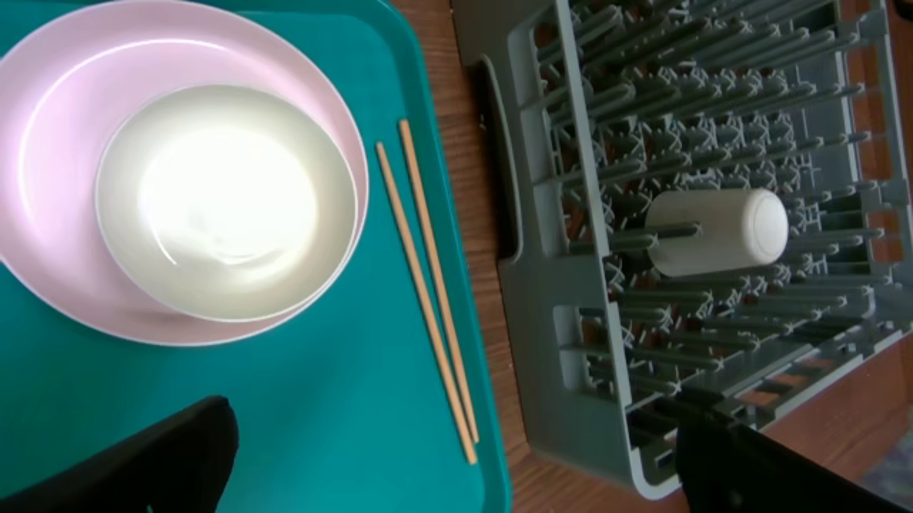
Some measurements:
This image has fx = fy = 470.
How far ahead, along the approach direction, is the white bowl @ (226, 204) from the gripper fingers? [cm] Approx. 18.1 centimetres
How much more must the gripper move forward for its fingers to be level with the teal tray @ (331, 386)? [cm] Approx. 15.7 centimetres
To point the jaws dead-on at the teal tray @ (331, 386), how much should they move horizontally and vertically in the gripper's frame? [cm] Left 8.0 centimetres, then down 13.1 centimetres
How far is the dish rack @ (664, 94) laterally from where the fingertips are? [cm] Right 15.9 centimetres
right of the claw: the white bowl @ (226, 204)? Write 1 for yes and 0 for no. 0
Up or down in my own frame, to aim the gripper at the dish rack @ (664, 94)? Up
